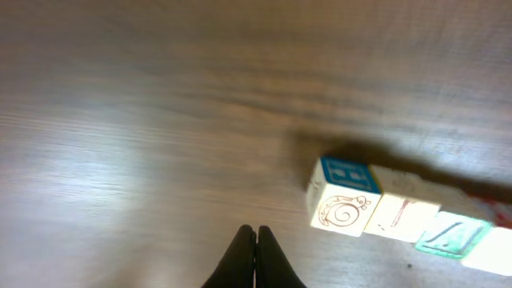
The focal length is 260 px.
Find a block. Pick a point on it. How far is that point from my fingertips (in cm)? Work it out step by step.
Where the fingertips would meet: pixel (253, 238), depth ≈ 9.5 cm
Block: pixel (344, 193), depth ≈ 13.2 cm
Ahead = object depth - fingertip depth = 13.2 - 9.5 = 3.7 cm
Right of the fingertips ≈ 4.6 cm
Down from the fingertips ≈ -0.9 cm
Straight-line distance = √(ahead² + right² + down²) = √(3.7² + 4.6² + (-0.9)²) = 6.0 cm
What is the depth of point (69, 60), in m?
0.149
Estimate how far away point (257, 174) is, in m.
0.170
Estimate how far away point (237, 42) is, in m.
0.135
